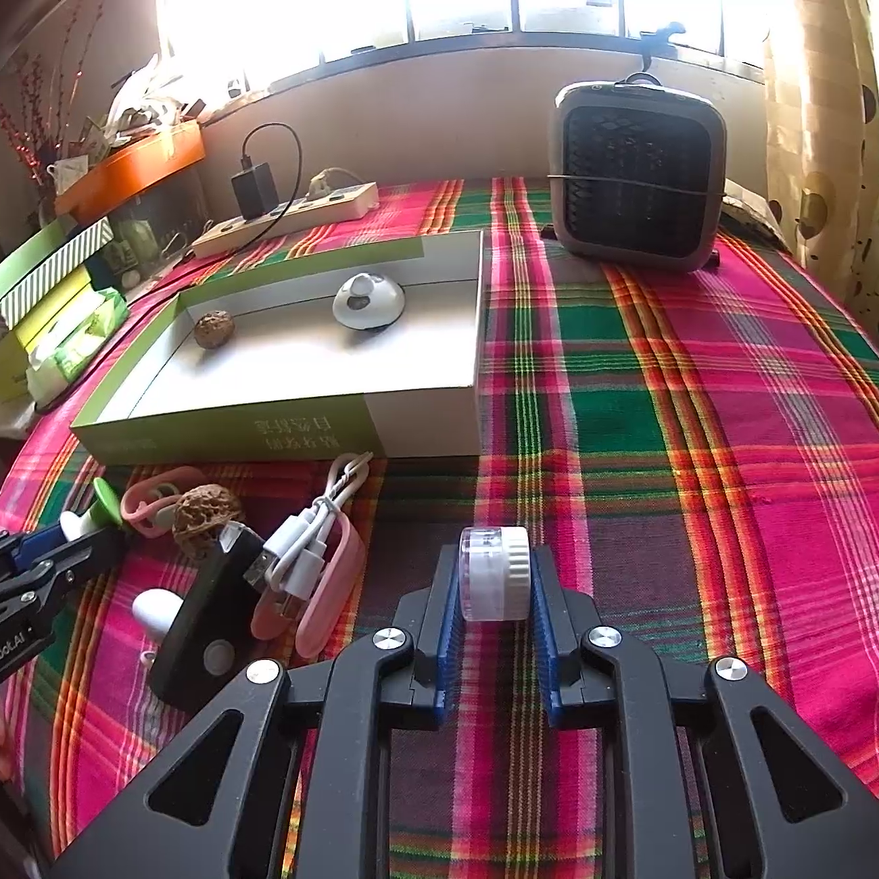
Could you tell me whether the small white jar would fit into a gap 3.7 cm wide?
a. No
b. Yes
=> b
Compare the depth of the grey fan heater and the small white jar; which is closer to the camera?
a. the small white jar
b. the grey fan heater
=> a
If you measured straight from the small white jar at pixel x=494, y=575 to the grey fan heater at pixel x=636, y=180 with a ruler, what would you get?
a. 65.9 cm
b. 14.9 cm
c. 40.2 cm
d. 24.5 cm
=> d
